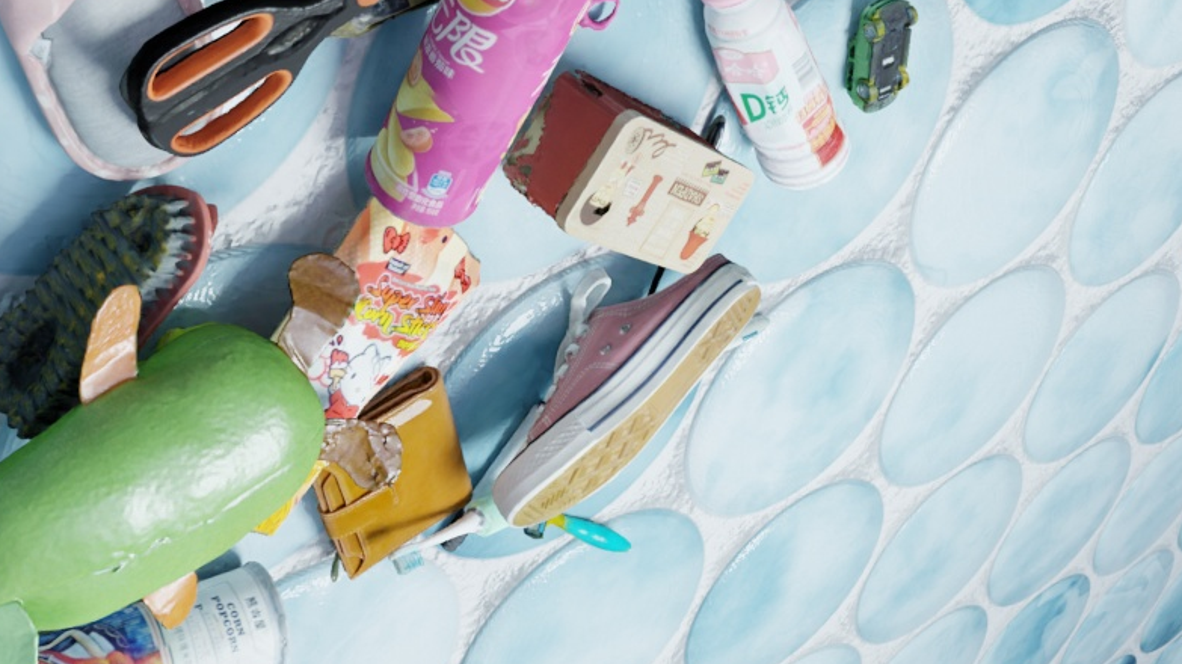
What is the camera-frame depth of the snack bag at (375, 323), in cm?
81.6
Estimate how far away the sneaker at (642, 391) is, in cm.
96.6
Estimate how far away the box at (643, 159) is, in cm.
88.9
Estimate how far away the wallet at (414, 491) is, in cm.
92.3
